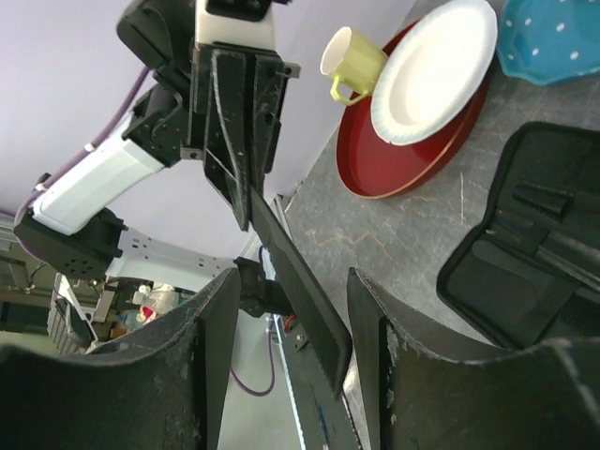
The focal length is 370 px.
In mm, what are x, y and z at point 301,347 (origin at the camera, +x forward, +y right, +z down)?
(649, 6, 215)

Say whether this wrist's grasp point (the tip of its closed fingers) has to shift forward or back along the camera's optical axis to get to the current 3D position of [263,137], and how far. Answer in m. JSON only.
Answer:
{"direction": "forward", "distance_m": 0.118}

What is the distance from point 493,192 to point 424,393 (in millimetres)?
392

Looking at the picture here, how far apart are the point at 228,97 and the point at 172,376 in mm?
224

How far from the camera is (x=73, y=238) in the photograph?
1.533ft

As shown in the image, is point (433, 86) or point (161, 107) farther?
point (433, 86)

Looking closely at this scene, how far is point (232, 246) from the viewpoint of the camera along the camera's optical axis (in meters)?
1.014

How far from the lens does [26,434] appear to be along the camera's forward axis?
0.119ft

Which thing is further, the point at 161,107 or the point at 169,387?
the point at 161,107

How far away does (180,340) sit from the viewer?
0.079 meters

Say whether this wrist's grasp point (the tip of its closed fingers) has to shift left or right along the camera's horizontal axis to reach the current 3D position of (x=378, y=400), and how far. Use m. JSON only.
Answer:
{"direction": "right", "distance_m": 0.022}

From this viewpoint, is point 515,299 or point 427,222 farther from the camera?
point 427,222

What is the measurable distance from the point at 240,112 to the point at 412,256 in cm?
33.0

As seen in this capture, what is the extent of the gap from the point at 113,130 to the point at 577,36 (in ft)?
1.639

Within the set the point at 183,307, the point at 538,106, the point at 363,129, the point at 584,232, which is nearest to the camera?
the point at 183,307

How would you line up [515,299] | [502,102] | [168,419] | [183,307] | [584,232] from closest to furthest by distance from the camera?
[168,419] → [183,307] → [584,232] → [515,299] → [502,102]

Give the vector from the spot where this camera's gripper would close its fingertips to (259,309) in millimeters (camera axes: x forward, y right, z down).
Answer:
(496, -67, 127)

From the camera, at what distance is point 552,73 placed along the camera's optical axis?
0.378 m

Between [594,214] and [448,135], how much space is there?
0.698 feet

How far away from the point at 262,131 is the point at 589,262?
293 mm

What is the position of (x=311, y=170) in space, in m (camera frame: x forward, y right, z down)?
(0.816, 0.030, -0.124)

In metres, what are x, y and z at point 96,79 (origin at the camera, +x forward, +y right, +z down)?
(0.678, -0.377, -0.274)

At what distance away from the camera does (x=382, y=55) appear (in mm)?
606

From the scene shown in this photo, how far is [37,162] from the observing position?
29.93 inches

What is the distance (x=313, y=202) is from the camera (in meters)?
0.768

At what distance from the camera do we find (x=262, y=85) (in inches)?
10.32

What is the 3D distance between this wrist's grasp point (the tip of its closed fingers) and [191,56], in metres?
0.253
